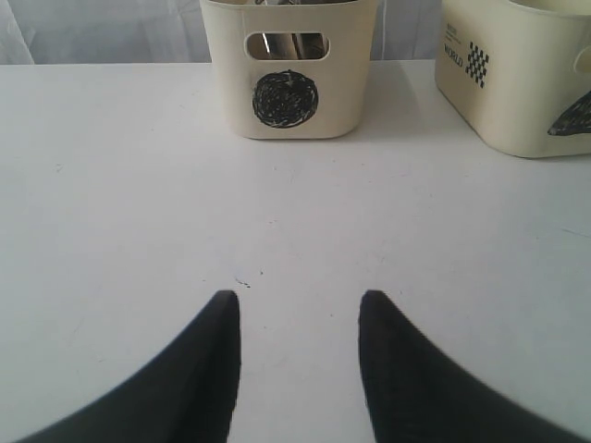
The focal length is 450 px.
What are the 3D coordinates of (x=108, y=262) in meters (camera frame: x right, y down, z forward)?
(-0.144, 0.031, 0.354)

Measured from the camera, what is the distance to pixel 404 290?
0.327 meters

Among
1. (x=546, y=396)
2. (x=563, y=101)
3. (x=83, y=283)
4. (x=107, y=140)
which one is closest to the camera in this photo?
(x=546, y=396)

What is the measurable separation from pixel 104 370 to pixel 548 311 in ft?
0.948

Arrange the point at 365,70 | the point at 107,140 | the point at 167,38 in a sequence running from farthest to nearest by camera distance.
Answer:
the point at 167,38 → the point at 107,140 → the point at 365,70

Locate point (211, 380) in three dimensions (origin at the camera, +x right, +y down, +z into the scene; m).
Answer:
(-0.016, 0.030, 0.087)

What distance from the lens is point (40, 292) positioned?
0.330 meters

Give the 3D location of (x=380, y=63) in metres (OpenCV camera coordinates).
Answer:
(0.127, -0.236, 0.674)

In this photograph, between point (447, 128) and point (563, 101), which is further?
point (447, 128)

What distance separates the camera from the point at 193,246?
1.205 ft

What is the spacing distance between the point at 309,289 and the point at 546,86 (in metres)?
0.276

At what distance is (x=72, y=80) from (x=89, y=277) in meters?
0.414

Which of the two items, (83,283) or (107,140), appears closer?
(83,283)

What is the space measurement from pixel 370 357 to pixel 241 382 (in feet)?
0.609

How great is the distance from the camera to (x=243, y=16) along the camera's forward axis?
395 millimetres

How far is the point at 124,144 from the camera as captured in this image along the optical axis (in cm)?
49.9

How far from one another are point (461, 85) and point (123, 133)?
0.389 m

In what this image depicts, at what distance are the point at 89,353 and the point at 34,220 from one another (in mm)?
165

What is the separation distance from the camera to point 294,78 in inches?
17.25

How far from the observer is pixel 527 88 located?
406mm

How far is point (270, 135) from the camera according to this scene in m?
0.488

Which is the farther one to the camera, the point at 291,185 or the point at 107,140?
the point at 107,140

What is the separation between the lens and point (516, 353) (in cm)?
28.7
